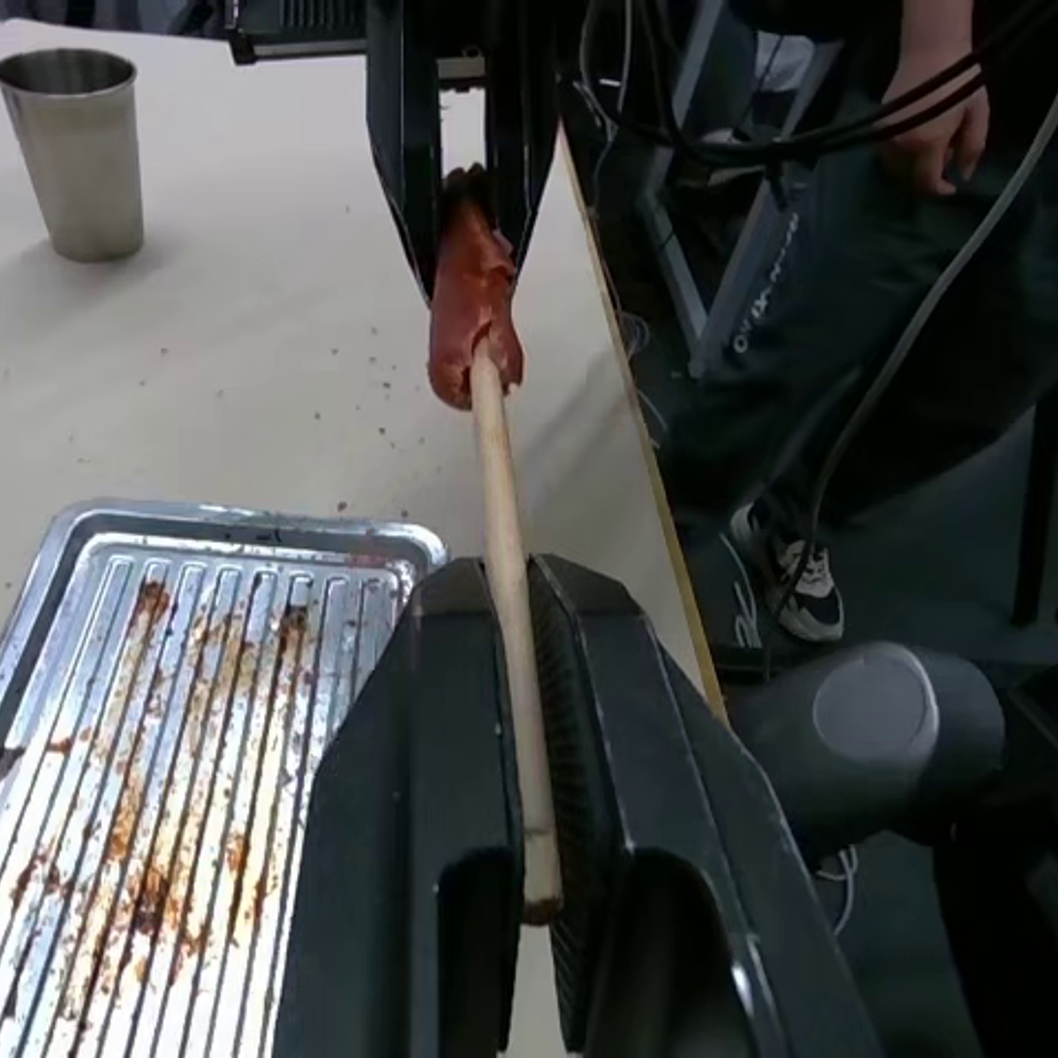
gripper opening for the cup: 2.0 inches.
the cup length estimate: 3.8 inches.
